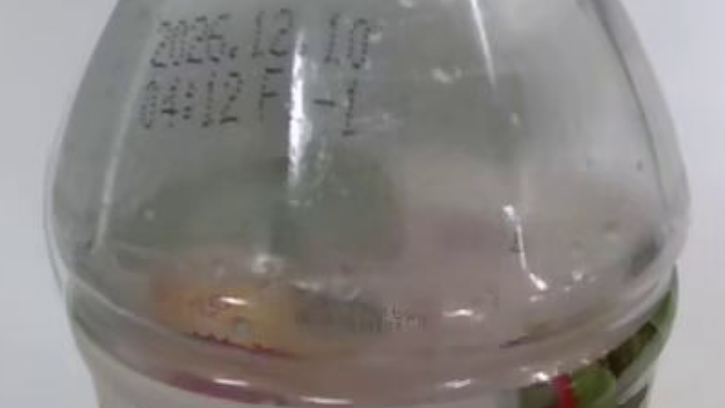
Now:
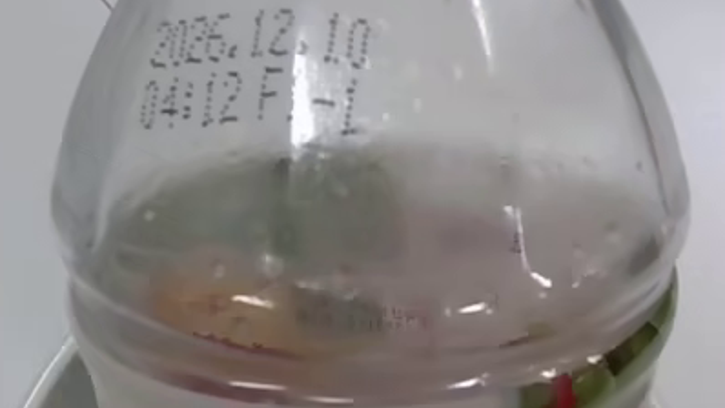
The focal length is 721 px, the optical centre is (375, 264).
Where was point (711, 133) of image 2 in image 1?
out of view
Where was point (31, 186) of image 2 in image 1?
[82, 11]
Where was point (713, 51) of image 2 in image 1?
out of view
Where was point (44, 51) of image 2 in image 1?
out of view
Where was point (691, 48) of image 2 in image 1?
out of view
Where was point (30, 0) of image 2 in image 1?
out of view
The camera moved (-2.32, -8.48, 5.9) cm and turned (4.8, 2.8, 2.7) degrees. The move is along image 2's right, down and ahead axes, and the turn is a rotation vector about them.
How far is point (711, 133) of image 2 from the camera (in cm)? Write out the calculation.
Same point in image 1: out of view, so can't triangulate
Depth by eye ≈ 51.1 cm
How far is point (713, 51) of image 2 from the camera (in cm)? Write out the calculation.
Same point in image 1: out of view, so can't triangulate
Depth by eye ≈ 53.7 cm
